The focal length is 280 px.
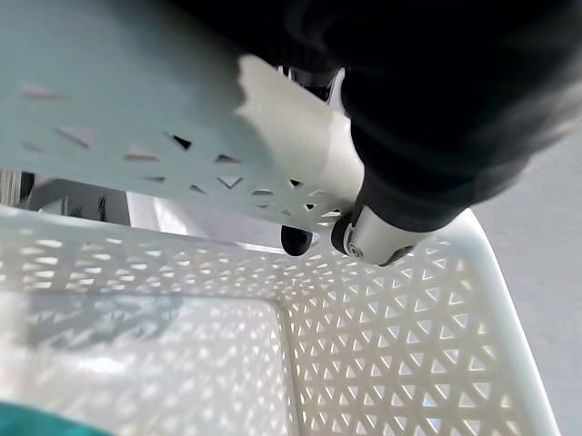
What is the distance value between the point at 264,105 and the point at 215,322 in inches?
7.93

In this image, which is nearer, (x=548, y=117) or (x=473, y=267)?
(x=548, y=117)

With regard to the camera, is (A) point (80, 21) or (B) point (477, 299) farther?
(B) point (477, 299)

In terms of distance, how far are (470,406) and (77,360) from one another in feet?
0.735

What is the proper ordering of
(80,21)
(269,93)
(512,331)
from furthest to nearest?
(512,331) → (269,93) → (80,21)

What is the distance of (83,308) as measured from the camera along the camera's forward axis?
181 millimetres

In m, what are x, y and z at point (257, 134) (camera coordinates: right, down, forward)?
(-0.010, -0.026, 0.074)

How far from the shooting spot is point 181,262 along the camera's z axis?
0.591ft

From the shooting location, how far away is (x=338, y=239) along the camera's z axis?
12.2 centimetres

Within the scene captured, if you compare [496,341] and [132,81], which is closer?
[132,81]

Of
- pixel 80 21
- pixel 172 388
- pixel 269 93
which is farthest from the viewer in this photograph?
pixel 172 388

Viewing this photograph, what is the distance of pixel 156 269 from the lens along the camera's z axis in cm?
18.1

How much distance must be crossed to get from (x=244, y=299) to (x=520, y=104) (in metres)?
0.237

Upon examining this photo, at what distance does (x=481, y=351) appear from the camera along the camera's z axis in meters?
0.145

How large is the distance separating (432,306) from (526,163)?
0.125 meters

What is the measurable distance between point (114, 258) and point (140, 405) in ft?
0.328

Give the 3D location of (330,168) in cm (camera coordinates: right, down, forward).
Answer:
(1.1, -2.2, 9.2)

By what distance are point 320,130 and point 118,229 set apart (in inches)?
4.58

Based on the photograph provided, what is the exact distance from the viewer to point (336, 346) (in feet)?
0.715

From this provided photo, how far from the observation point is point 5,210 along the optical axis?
0.119 m

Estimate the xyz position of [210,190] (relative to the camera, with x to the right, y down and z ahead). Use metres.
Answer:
(-0.027, -0.014, 0.089)

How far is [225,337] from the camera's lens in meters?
0.232

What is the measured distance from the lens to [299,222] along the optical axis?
0.385 ft
